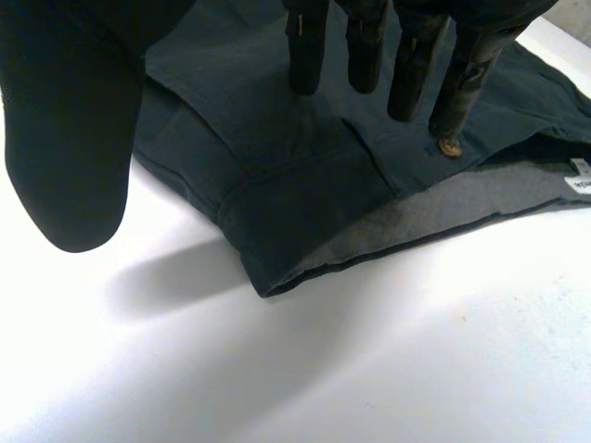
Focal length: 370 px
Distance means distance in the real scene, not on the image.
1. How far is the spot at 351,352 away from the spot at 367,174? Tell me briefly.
9.1 cm or so.
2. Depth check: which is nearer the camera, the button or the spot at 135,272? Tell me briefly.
The nearer one is the spot at 135,272.
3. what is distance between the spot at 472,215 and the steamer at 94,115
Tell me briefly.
I don't see the steamer anywhere in the frame.
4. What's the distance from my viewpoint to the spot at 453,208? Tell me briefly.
21.6 cm.
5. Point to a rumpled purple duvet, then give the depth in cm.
The camera can't see the rumpled purple duvet from here.
